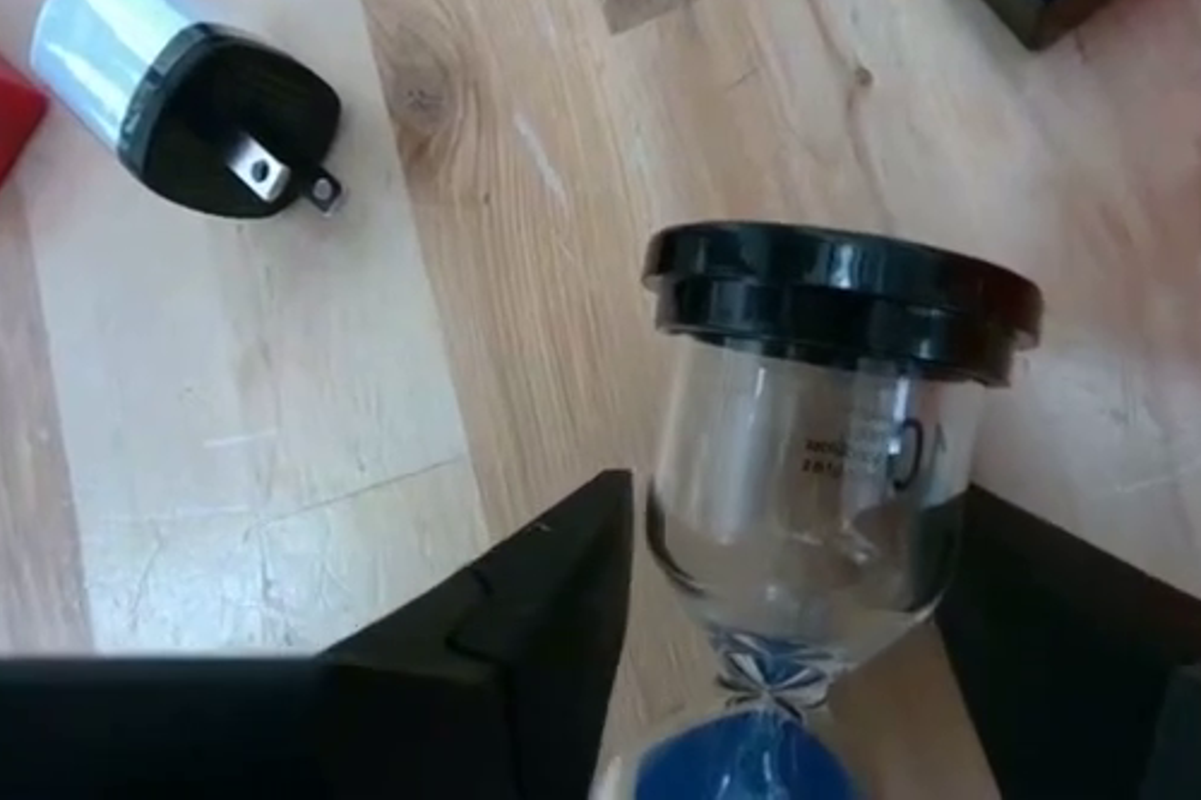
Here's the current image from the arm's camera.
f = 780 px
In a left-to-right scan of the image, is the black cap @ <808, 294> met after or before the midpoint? after
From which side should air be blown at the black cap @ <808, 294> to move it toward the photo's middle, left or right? right
